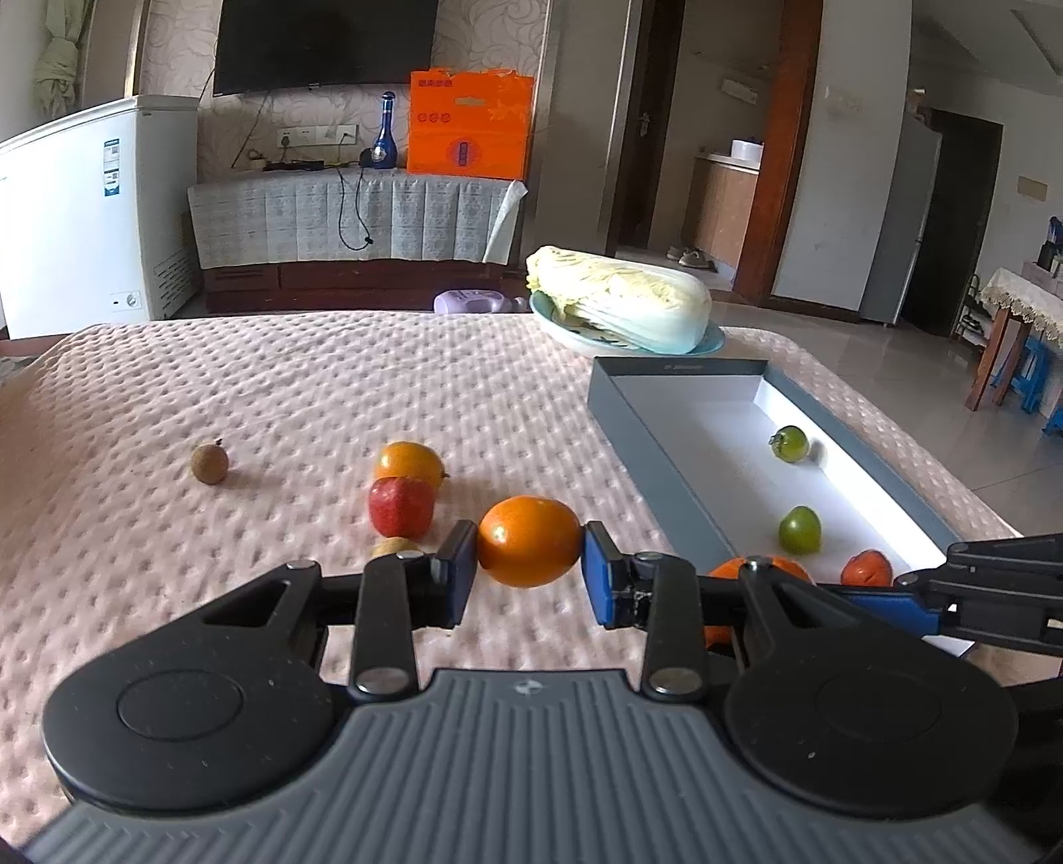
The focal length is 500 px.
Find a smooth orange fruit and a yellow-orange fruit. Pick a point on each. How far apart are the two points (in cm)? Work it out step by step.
Smooth orange fruit: pixel (529, 542), depth ≈ 13.8 cm
Yellow-orange fruit: pixel (406, 458), depth ≈ 26.2 cm
Offset in the image plane ≈ 6.8 cm
Depth offset = 26.2 − 13.8 = 12.4 cm
Straight-line distance = √(offset in the image plane² + depth offset²) = √(6.8² + 12.4²) = 14.1 cm
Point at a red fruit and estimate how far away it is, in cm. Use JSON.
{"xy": [400, 506], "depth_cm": 23.0}
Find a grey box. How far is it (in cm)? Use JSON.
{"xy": [664, 466], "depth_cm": 26.6}
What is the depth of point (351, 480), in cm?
28.1
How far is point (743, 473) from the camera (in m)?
0.327
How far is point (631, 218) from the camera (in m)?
3.301
